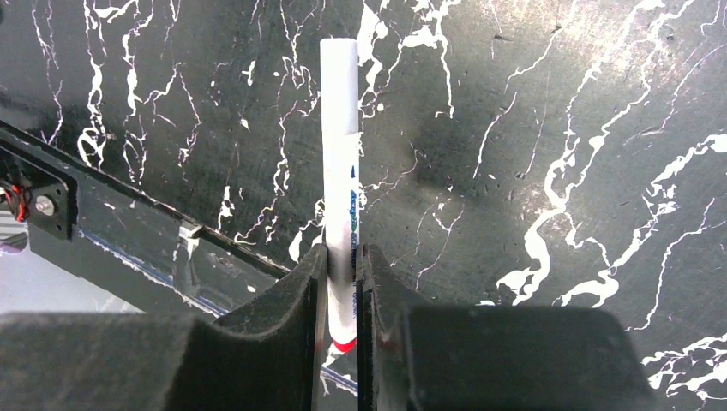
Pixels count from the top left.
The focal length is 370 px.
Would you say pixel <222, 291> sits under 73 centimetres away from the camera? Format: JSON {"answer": true}
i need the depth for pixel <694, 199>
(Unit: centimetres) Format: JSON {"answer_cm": 19.7}
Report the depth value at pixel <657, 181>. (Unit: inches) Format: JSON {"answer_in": 7.8}
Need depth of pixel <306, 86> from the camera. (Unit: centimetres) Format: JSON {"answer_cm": 23.7}
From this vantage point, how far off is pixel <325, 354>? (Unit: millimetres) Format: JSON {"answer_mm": 317}
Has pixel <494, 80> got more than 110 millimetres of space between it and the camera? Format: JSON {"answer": true}
